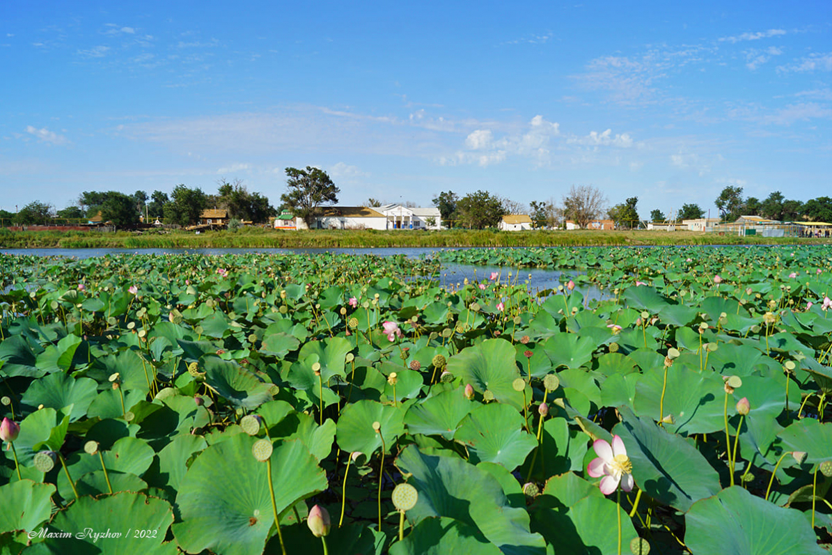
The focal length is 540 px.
1. The green lotus leaf at pixel (665, 462) is how far from the camera?
1) 19.44 m
2) 9.25 m
3) 2.10 m
4) 4.41 m
3
2. Estimate how far the green lotus leaf at pixel (665, 462) lies from the lotus stem at pixel (773, 475) in the physical scene.
1) 0.50 m
2) 0.90 m
3) 2.92 m
4) 1.62 m
1
